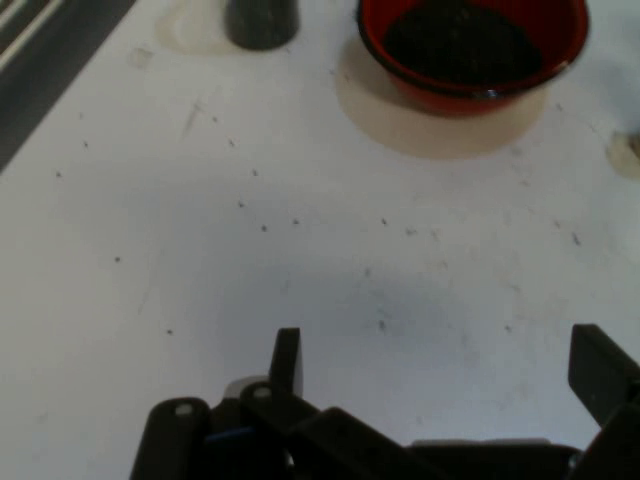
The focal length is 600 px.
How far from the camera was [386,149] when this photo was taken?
436 mm

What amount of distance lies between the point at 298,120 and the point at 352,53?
0.080 metres

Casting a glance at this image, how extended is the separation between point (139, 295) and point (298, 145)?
6.10 inches

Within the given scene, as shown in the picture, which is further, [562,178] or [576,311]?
[562,178]

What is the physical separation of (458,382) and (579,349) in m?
0.186

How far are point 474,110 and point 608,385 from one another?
293 millimetres

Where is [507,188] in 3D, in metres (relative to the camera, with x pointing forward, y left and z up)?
(0.411, -0.127, 0.035)

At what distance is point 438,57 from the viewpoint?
43.2 centimetres

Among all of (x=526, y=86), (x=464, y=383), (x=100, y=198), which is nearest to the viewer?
(x=464, y=383)

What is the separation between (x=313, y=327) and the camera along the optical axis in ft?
1.214

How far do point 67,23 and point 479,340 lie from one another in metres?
0.507

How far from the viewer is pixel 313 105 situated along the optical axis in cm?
46.2

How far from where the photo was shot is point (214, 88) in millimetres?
478

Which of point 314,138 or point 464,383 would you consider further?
point 314,138

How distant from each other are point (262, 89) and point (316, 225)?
0.439 ft

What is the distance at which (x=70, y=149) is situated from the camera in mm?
455

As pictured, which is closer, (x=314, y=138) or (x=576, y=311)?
(x=576, y=311)

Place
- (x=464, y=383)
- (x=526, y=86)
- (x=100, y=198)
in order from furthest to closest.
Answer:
1. (x=100, y=198)
2. (x=526, y=86)
3. (x=464, y=383)

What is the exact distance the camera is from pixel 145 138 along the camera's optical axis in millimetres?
456

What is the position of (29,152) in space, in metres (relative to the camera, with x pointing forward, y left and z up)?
(0.456, 0.217, 0.066)

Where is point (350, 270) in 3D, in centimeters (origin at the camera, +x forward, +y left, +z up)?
(38.8, -2.0, -1.9)

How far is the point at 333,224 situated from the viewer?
407mm

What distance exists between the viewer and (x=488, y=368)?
1.148ft
